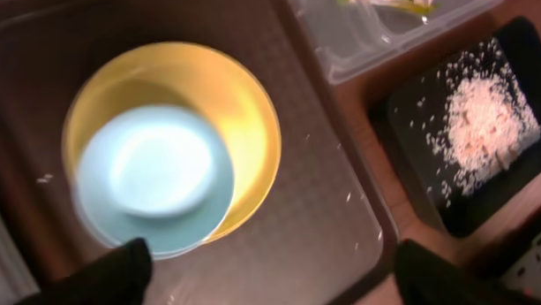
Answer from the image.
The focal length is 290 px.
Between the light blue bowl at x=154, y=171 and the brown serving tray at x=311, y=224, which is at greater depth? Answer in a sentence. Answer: Ranking the light blue bowl at x=154, y=171 and the brown serving tray at x=311, y=224 by depth, the farther comes out as the brown serving tray.
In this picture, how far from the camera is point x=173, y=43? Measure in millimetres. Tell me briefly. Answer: Point x=173, y=43 has a depth from the camera of 265 millimetres.
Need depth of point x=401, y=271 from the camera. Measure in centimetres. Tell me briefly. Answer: The z-distance from the camera to point x=401, y=271 is 9 centimetres.
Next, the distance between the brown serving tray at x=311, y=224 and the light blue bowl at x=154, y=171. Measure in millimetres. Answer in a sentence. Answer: The straight-line distance between the brown serving tray at x=311, y=224 and the light blue bowl at x=154, y=171 is 169 millimetres.
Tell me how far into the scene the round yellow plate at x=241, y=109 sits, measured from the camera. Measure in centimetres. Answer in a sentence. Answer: The round yellow plate at x=241, y=109 has a depth from the camera of 29 centimetres.
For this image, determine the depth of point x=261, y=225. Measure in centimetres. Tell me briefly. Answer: The z-distance from the camera to point x=261, y=225 is 29 centimetres.
